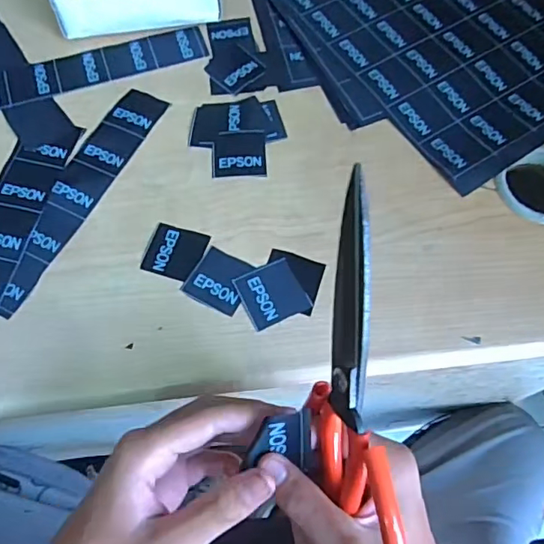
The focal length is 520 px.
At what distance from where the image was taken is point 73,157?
395 millimetres

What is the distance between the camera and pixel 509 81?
0.425 meters

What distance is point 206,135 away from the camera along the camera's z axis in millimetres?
403

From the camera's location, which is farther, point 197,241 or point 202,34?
point 202,34

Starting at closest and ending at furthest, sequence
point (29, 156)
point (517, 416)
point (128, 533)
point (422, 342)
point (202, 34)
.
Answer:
point (128, 533) → point (422, 342) → point (29, 156) → point (202, 34) → point (517, 416)

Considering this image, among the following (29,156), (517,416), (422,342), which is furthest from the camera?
(517,416)

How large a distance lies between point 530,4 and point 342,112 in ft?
0.684

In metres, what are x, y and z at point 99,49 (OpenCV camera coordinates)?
(-0.146, -0.187, 0.440)

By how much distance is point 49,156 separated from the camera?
0.394 meters

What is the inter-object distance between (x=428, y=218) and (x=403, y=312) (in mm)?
75

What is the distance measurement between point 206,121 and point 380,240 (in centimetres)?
16.5

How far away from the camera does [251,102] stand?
16.42 inches

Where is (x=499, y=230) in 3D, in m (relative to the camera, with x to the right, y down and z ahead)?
(0.161, -0.029, 0.369)

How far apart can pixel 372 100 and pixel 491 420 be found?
1.480 ft

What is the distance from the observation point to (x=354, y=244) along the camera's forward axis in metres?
0.222

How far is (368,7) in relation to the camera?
45.7 cm

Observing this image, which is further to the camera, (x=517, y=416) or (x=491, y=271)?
(x=517, y=416)

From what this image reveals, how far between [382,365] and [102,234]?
0.212 metres

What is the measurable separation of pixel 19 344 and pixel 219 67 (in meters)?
0.265

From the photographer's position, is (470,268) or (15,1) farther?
(15,1)

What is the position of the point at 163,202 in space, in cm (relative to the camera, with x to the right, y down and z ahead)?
(-7.8, -5.0, 37.8)

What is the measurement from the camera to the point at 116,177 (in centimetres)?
38.7

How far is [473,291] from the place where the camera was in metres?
0.352
